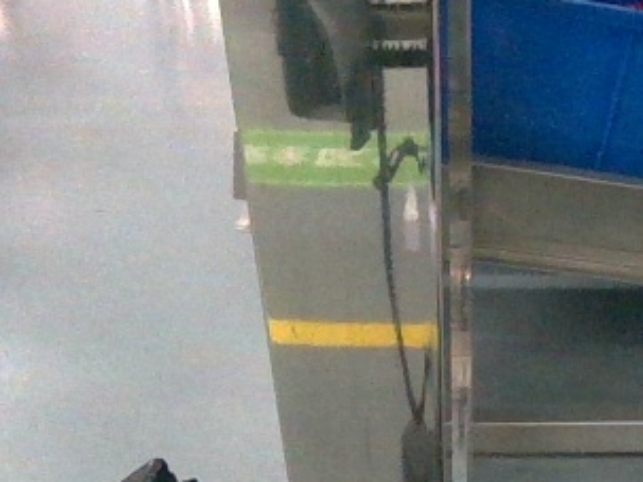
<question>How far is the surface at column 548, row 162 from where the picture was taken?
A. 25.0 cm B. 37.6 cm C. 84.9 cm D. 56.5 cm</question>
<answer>C</answer>
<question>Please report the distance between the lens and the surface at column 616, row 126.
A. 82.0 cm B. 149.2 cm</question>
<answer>A</answer>
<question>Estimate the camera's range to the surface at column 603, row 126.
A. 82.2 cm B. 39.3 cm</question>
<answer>A</answer>
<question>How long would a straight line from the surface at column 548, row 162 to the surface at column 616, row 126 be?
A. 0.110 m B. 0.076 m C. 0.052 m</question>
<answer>B</answer>
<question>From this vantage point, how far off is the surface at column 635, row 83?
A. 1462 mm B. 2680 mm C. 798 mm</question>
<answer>C</answer>
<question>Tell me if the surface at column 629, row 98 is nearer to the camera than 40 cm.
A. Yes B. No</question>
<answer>B</answer>
